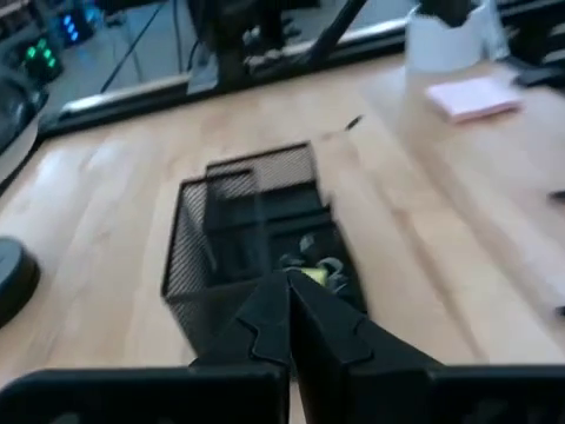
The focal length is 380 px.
depth to point (436, 113): 18.4 in.
camera-to-point (108, 223) distance: 16.3 in.
nearest to cam (point (224, 88)|point (536, 172)): Point (536, 172).
point (536, 172)–point (560, 298) distance: 5.5 in.
point (90, 179) depth value: 19.7 in.
less depth (point (560, 298) vs point (507, 78)): Point (560, 298).
